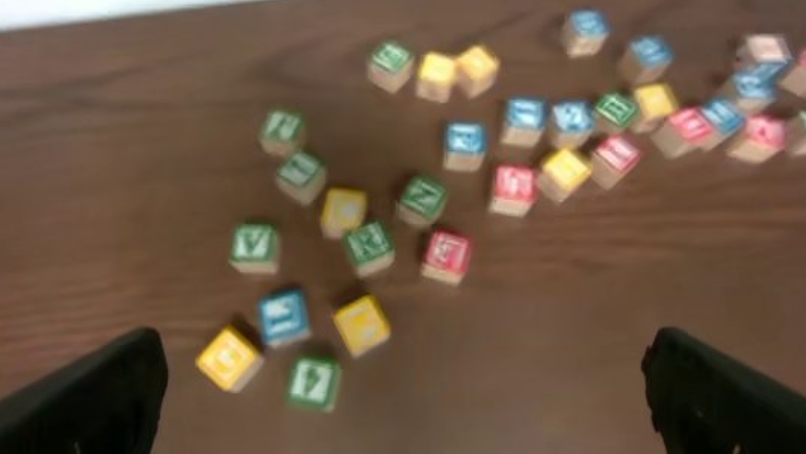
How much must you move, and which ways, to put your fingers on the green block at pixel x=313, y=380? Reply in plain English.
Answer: It needs 60 mm left, 199 mm down and 172 mm forward.
